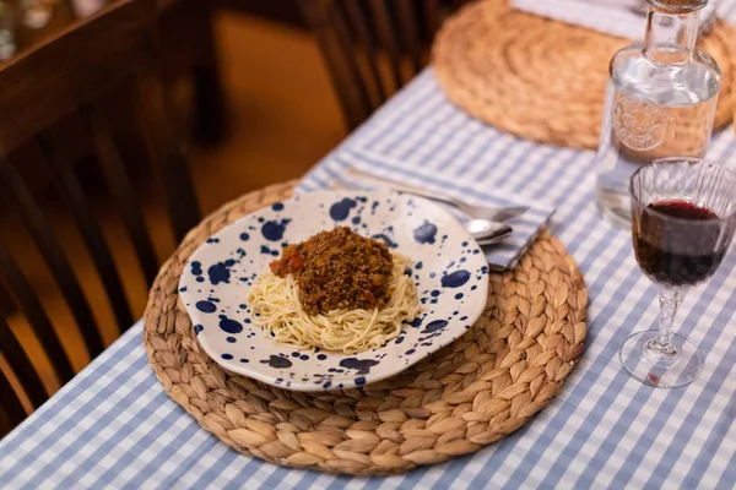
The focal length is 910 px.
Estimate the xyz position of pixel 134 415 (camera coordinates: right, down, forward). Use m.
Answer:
(-0.24, 0.17, 0.92)

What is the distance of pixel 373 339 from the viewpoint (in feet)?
3.10

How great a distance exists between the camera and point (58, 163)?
48.6 inches

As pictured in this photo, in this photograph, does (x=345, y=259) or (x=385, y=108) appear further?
(x=385, y=108)

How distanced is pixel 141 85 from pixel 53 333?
1.28 ft

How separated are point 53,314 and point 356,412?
1.51 metres

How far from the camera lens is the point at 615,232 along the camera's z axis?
3.81 ft

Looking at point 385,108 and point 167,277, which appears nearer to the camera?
point 167,277

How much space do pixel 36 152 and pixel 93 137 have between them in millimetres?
1012

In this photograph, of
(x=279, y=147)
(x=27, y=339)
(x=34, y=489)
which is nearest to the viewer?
(x=34, y=489)

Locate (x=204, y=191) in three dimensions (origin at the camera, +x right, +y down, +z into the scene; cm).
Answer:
(-48, -16, 265)

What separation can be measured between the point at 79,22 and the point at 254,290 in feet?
1.51

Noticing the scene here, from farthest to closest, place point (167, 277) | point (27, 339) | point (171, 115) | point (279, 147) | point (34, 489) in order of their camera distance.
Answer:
point (279, 147) → point (27, 339) → point (171, 115) → point (167, 277) → point (34, 489)

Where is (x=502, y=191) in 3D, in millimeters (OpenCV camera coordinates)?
(176, -70, 1190)

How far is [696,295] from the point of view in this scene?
1059mm

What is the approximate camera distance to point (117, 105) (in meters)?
2.43

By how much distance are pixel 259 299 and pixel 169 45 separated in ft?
5.64

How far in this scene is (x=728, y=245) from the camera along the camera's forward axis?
0.88m

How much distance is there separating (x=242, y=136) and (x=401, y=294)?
78.0 inches

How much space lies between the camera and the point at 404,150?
1.33 meters

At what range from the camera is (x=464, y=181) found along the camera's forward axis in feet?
3.98

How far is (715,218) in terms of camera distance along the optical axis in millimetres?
860

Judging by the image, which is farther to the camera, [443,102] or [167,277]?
[443,102]
